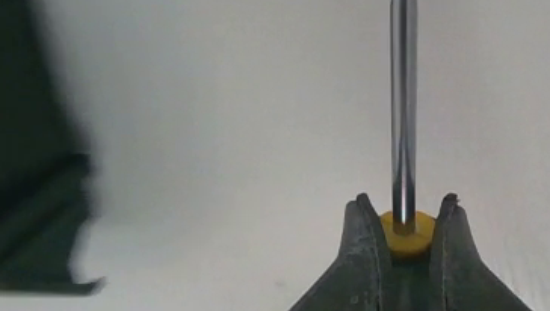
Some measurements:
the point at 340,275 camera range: 98 mm.
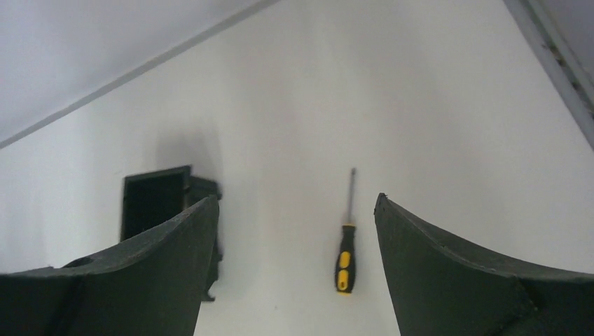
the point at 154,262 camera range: 82 mm.
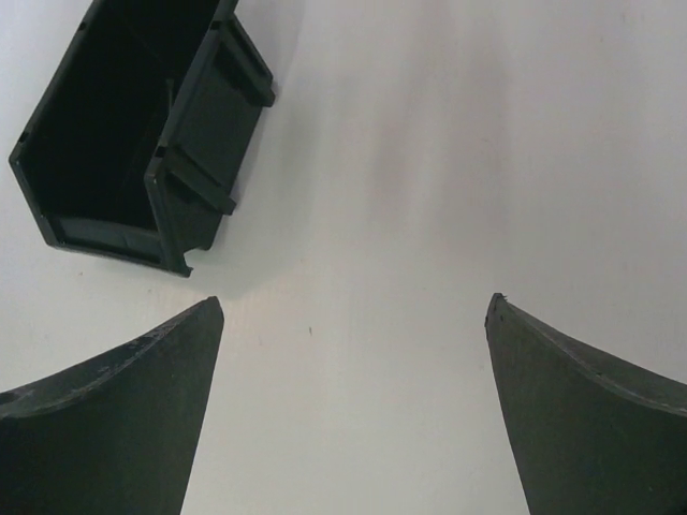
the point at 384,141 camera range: 303 mm.
